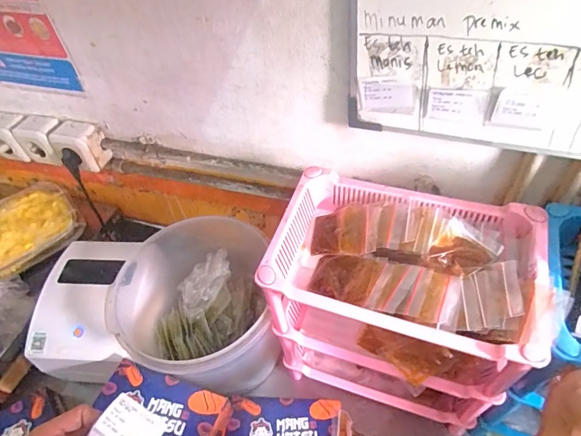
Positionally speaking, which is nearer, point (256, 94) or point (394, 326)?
point (394, 326)

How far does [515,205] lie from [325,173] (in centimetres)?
24.2

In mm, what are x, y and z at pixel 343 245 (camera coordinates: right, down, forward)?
(70, 36, 524)

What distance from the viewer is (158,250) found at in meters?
0.71

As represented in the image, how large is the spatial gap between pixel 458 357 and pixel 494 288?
0.16 metres

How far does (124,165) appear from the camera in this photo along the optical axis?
0.78m

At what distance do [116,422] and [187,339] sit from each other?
11.35 inches

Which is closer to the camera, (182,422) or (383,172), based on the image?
(182,422)

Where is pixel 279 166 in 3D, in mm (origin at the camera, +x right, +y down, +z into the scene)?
(-18, -84, 656)

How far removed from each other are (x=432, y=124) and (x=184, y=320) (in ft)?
1.73

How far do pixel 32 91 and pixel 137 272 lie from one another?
38.5 cm

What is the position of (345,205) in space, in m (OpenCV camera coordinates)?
(0.078, -0.018, 0.563)

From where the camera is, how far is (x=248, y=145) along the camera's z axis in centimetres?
65.1

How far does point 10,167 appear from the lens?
3.203ft

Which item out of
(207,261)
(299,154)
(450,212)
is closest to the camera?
(450,212)

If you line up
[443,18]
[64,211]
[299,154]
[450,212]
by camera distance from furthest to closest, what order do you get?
[64,211] → [299,154] → [450,212] → [443,18]

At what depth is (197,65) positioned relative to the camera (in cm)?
57.2

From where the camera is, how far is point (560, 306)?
399 millimetres

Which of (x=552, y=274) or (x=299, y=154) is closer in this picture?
(x=552, y=274)

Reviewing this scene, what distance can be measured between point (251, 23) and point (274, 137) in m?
0.17

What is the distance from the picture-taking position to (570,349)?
377mm

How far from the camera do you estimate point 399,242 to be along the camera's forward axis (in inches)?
19.36

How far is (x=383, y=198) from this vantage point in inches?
21.26
